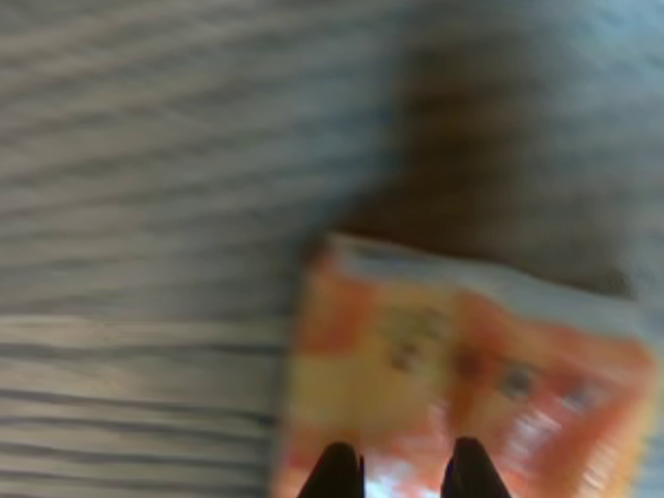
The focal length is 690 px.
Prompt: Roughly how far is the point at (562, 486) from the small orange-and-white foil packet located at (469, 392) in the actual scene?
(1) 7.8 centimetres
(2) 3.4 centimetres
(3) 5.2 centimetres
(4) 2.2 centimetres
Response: 4

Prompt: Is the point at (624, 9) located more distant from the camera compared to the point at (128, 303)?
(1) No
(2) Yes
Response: 1

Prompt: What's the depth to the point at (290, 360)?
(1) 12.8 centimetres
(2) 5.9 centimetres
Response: 1

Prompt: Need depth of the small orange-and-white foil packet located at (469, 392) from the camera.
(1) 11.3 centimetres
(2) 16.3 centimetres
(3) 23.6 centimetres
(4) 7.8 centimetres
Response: 1

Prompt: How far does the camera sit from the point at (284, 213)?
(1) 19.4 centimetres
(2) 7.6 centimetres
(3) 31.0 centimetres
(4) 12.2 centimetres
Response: 4

